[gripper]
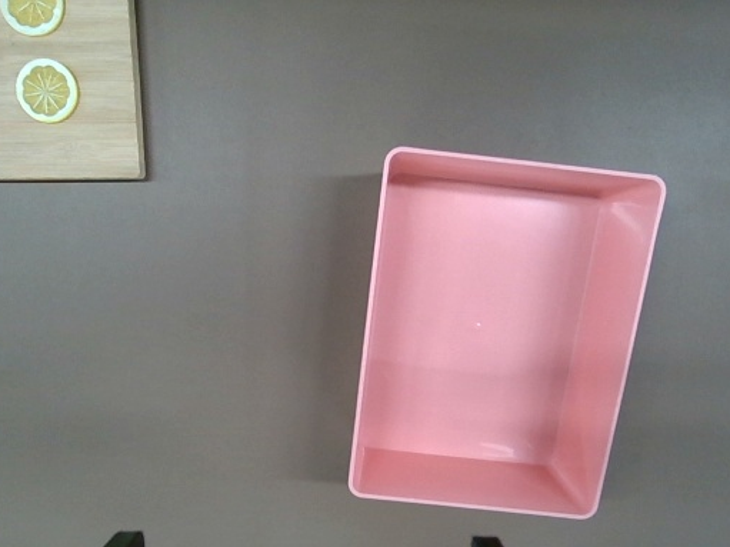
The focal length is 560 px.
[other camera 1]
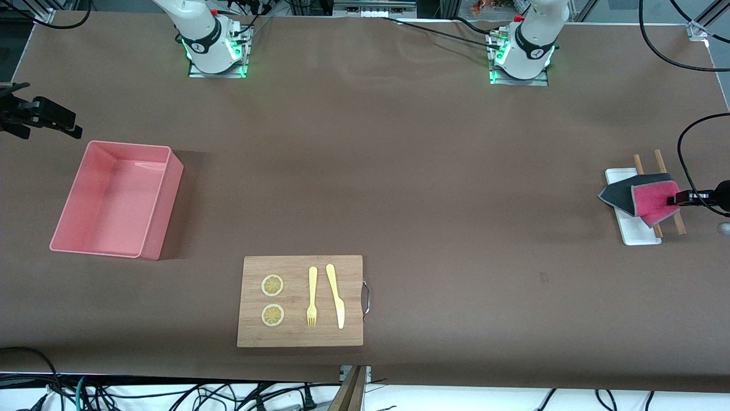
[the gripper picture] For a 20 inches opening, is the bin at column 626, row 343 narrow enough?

yes

